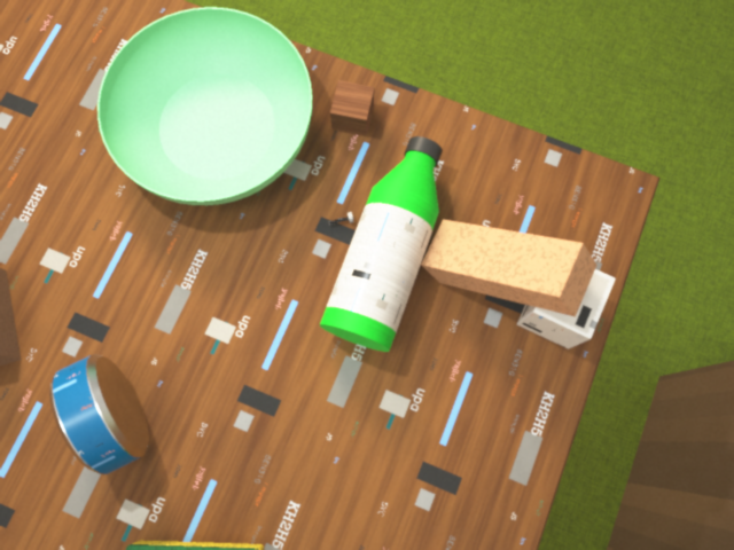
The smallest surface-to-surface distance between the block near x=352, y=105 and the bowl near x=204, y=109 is 1.6 cm.
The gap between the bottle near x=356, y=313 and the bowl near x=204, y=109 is 6.9 cm.
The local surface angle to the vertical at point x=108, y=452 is 39°.
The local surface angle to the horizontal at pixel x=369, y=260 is 16°.
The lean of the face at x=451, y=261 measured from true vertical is 52°.
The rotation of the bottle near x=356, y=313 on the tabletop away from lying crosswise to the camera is 70°.
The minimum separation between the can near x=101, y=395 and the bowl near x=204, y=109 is 13.4 cm.
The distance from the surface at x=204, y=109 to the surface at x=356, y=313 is 24.7 cm.
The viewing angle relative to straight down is 14°.
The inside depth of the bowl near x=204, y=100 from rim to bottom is 4.5 cm.
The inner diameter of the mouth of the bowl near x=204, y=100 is 17.5 cm.
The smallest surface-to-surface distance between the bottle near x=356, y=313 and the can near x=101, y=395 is 15.7 cm.
